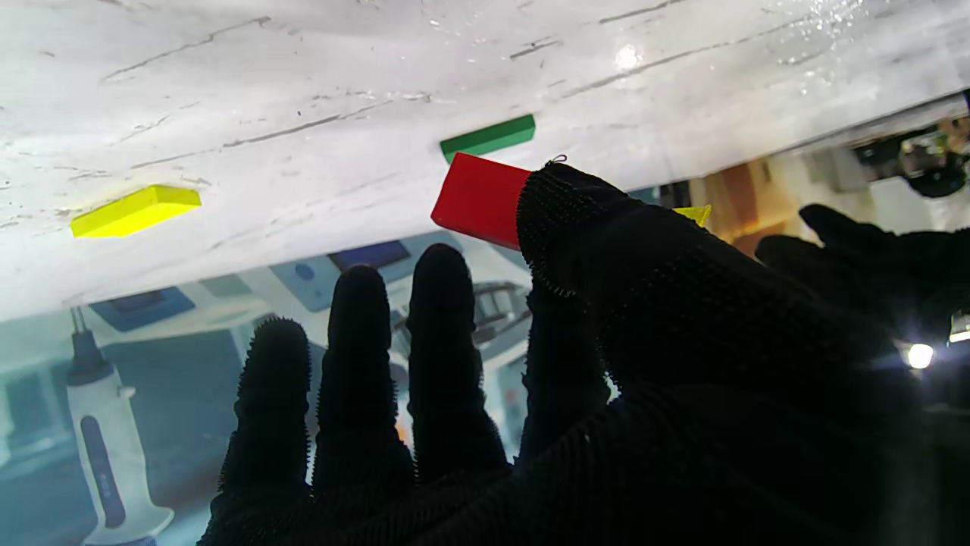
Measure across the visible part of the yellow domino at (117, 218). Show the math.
Physical span ≈ 5.0 cm
Opposite edges: (73, 236), (193, 189)
Apparent span = √((193 - 73)² + (236 - 189)²) = 129 px
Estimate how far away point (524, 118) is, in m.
0.178
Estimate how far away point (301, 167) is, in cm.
16.7
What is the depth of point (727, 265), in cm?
6.4
